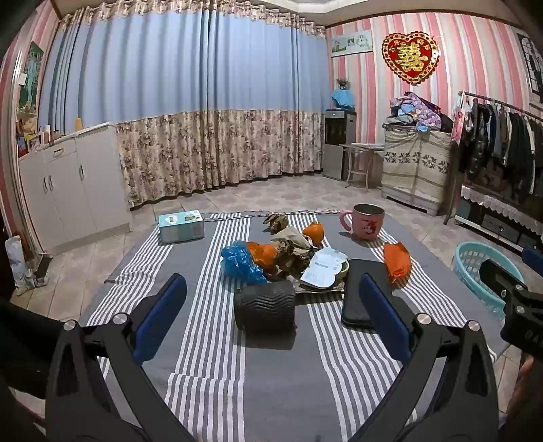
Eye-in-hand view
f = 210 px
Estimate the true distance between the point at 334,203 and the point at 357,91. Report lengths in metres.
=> 1.833 metres
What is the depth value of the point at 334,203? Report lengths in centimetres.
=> 204.8 centimetres
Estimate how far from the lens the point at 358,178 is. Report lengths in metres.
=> 2.670 metres
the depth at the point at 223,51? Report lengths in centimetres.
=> 184.9 centimetres
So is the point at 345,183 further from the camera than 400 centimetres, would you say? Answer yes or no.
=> no
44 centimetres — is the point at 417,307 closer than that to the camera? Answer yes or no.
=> yes
